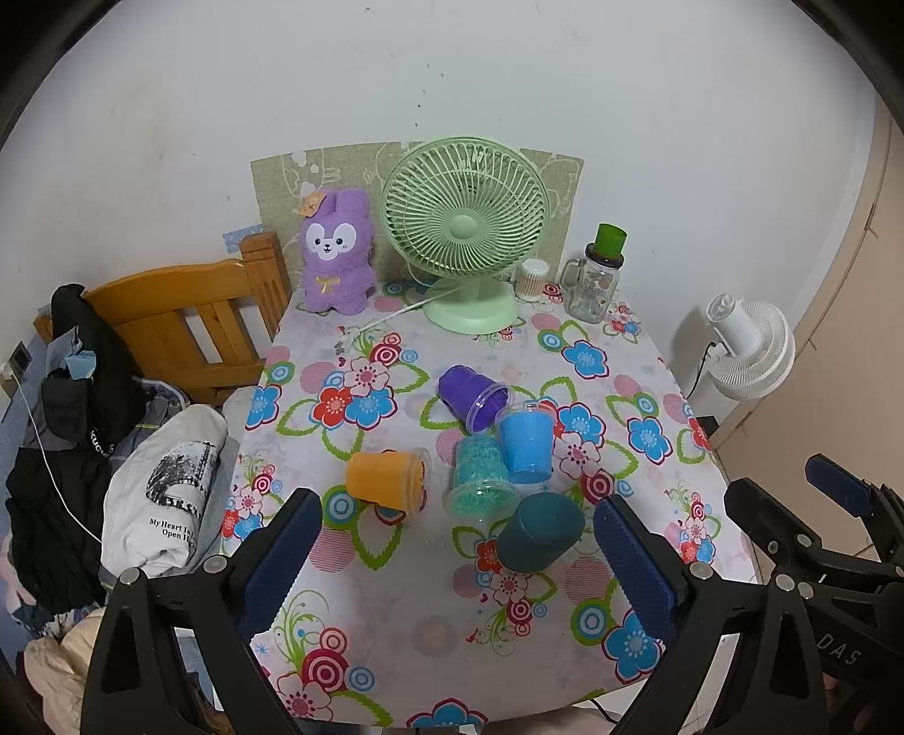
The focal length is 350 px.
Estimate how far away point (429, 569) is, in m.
0.343
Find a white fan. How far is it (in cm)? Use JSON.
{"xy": [746, 345], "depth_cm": 63.9}
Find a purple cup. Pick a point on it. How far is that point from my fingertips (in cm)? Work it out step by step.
Where the fingertips would meet: pixel (454, 485), depth ≈ 13.1 cm
Purple cup: pixel (472, 394), depth ≈ 42.4 cm
Ahead = object depth − fingertip depth = 42.4 − 13.1 = 29.3 cm
Right of the fingertips ≈ 2.1 cm
Down from the fingertips ≈ -3.4 cm
Distance = √(ahead² + right² + down²) = √(29.3² + 2.1² + (-3.4)²) = 29.6 cm
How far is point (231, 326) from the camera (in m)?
0.658
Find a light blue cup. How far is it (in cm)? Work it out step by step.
Position in the image: (527, 444)
Opposite edges: (523, 483), (525, 407)
Size in pixels = √((525 − 523)² + (483 − 407)²) = 76 px
True size ≈ 9.0 cm
Distance from the camera = focal length × true size ÷ size in pixels = 350 × 9.0 ÷ 76 = 41.4 cm
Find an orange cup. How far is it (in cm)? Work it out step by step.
Position in the image: (387, 479)
Opposite edges: (387, 450), (387, 508)
Size in pixels = 508 − 450 = 58 px
True size ≈ 6.2 cm
Distance from the camera = focal length × true size ÷ size in pixels = 350 × 6.2 ÷ 58 = 37.4 cm
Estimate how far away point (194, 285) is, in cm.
55.0
